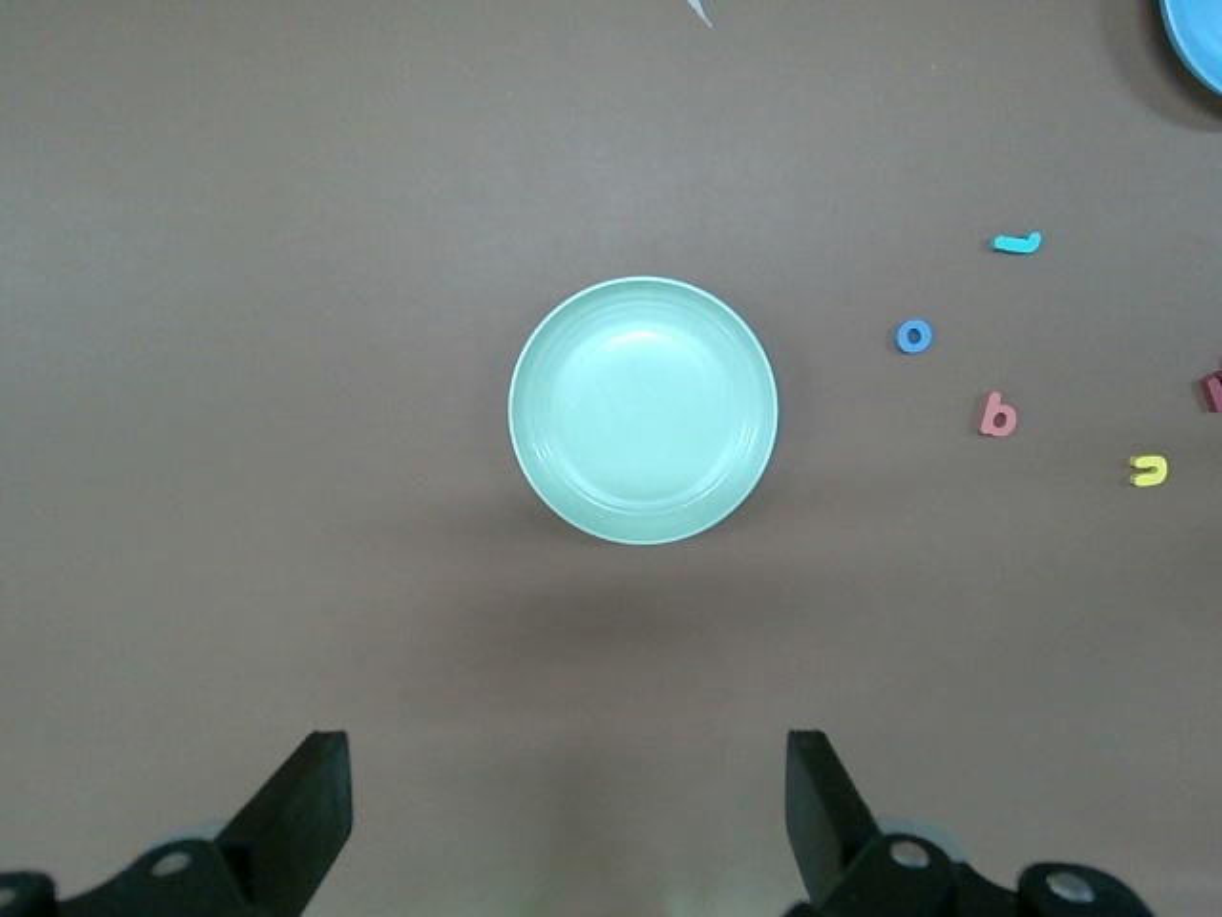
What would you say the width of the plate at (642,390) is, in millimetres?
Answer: 197 millimetres.
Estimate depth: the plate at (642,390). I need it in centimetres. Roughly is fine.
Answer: 56 centimetres.
